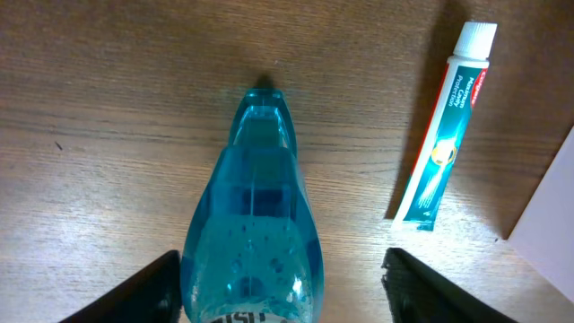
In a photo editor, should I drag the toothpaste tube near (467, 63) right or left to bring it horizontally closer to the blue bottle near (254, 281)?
left
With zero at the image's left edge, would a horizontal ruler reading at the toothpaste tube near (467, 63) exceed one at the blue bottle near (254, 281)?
yes
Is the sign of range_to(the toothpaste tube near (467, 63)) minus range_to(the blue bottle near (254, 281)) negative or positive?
positive
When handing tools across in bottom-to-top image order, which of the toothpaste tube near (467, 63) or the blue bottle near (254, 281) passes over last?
the toothpaste tube
